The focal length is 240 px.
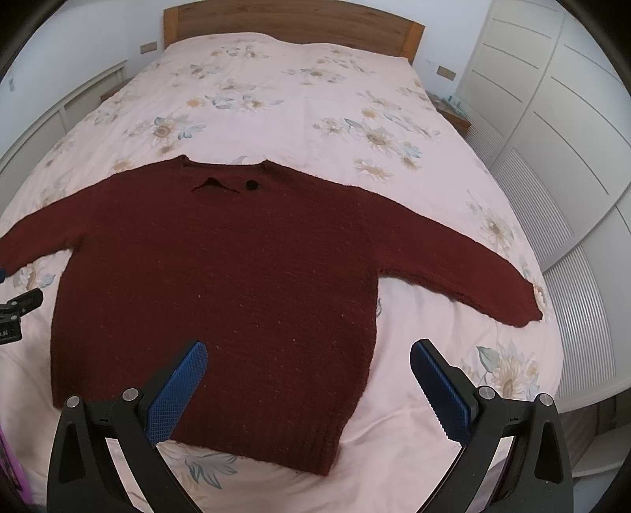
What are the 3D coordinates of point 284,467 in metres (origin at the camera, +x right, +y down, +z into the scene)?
(-0.029, 0.218, 0.205)

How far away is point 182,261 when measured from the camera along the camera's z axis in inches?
11.84

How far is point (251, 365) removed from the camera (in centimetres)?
25.6

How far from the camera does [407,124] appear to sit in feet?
2.20

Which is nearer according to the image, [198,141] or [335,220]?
[335,220]

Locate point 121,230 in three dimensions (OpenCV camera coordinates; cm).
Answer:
(-30.7, -6.5, 30.5)

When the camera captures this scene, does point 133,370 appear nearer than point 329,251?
Yes

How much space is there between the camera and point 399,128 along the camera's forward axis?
25.04 inches

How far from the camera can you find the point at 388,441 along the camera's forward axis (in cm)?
22.8

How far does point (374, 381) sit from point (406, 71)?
161.2 centimetres

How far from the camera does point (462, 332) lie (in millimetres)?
315

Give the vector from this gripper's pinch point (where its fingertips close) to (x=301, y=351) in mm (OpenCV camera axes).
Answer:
(-12, 57, 142)

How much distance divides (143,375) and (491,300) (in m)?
0.55

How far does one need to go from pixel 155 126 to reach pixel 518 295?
973 millimetres

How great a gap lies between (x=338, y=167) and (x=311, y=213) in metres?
0.16

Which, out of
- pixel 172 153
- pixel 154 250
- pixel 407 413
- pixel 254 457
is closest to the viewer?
pixel 254 457

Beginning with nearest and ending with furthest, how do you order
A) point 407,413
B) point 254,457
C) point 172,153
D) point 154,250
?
point 254,457
point 407,413
point 154,250
point 172,153

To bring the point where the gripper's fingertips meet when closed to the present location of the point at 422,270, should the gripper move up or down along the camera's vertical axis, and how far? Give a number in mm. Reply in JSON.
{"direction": "up", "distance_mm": 37}

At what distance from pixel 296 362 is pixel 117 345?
0.23m

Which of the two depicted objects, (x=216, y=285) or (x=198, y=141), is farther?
(x=198, y=141)

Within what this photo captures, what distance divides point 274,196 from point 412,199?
27.0cm

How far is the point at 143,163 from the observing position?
0.40 m

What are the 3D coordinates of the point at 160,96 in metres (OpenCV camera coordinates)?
(-0.561, -0.648, 0.603)

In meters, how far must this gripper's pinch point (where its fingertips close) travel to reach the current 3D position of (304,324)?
0.16

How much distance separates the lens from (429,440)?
0.752 ft

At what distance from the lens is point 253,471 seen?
0.20 metres

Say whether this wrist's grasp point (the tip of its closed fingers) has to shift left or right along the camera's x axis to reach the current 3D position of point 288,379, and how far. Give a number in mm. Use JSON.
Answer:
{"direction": "left", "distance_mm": 27}
